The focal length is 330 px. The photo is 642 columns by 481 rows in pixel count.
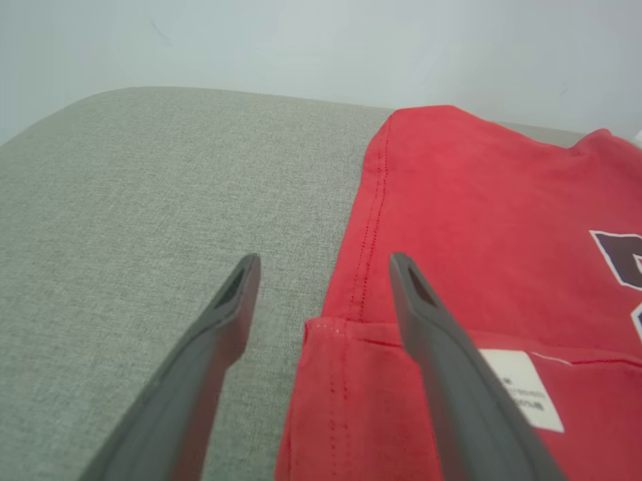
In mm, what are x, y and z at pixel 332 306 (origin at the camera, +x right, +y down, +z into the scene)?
(5, 29, 140)

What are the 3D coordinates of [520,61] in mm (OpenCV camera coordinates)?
(262, -235, 422)

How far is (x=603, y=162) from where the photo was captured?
0.753ft

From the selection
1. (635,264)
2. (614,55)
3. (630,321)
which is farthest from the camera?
(614,55)

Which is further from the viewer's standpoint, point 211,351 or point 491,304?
point 491,304

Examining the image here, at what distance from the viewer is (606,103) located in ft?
1.439

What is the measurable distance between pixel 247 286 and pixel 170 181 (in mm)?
147

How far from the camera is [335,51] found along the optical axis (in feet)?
1.456

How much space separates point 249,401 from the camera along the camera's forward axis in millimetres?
118

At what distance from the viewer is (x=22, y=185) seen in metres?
0.214

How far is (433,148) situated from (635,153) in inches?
5.73

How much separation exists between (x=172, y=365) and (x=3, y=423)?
0.107 m

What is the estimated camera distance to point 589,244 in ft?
0.583

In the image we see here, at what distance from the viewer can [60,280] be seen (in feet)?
0.506

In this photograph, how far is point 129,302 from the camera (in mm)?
145

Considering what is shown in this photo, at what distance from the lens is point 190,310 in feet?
0.467

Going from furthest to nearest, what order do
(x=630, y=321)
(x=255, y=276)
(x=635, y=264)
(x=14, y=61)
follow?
(x=14, y=61), (x=635, y=264), (x=630, y=321), (x=255, y=276)

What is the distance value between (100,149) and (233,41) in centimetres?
29.6

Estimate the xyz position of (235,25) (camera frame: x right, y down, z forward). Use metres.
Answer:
(-0.114, -0.288, 0.436)

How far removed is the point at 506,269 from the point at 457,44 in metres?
0.382

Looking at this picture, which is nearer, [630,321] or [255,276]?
[255,276]

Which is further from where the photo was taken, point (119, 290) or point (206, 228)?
point (206, 228)

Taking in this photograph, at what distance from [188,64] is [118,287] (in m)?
0.440
